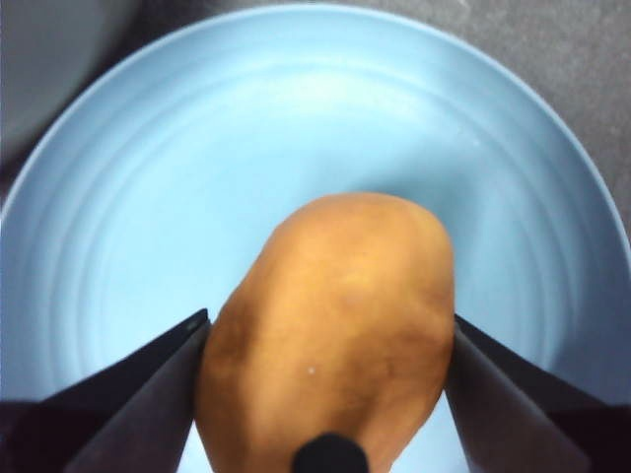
Operator: Work out how far the spot at column 247, row 437 is from the camera's viewpoint.
Robot: Approx. 88 millimetres.
Operator: Checking: how far is the potato @ column 335, row 286 from my camera right now?
Robot: Approx. 95 millimetres.
Operator: between the plate @ column 297, row 118 and the spot at column 545, row 124 which is further from camera
Robot: The plate @ column 297, row 118.
